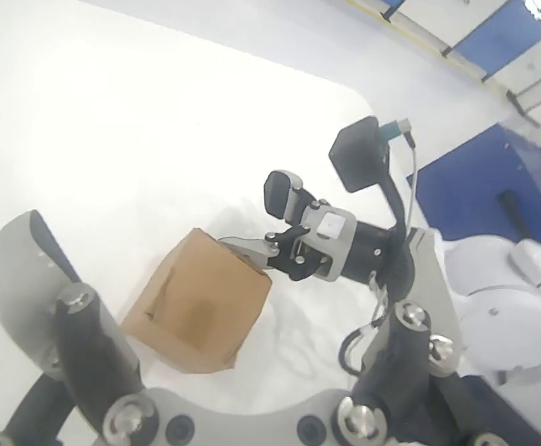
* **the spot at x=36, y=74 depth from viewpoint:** 31.1 cm
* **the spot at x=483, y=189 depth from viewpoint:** 63.6 cm
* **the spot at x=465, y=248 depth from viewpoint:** 27.7 cm
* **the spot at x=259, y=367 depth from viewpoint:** 32.1 cm
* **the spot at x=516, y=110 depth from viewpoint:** 514.5 cm
